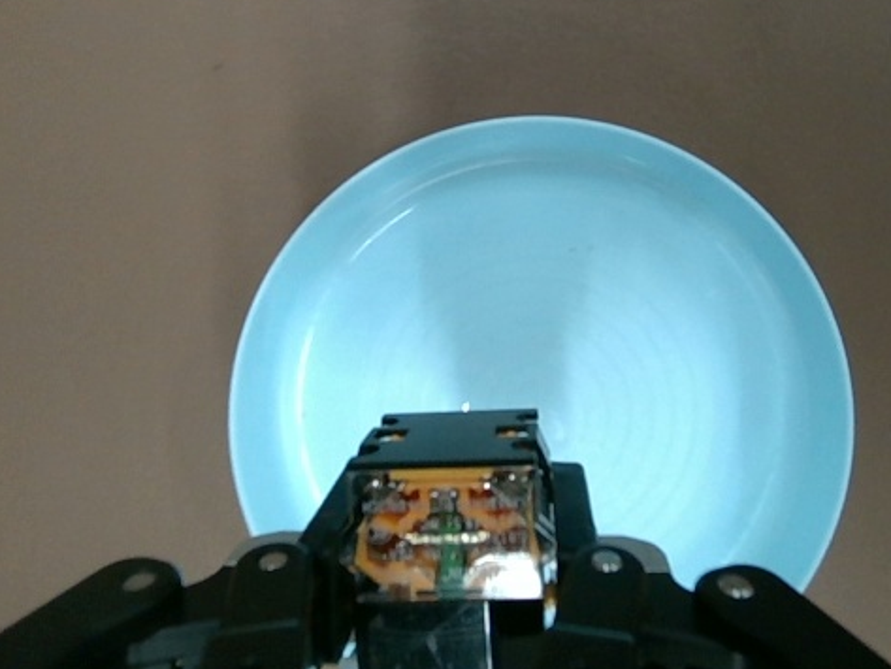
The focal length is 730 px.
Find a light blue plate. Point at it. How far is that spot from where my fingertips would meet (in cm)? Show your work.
Where the fingertips would meet: pixel (461, 527), depth: about 16.4 cm
Light blue plate: pixel (562, 266), depth: about 22.8 cm
Forward = object depth - fingertip depth = 22.8 - 16.4 = 6.4 cm
Right of the fingertips: about 2.8 cm
Down from the fingertips: about -5.7 cm
Total distance = sqrt(forward^2 + right^2 + down^2) = sqrt(6.4^2 + 2.8^2 + (-5.7)^2) = 9.0 cm
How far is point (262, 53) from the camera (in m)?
0.23
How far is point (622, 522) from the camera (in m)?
0.23
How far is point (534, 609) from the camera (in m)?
0.13
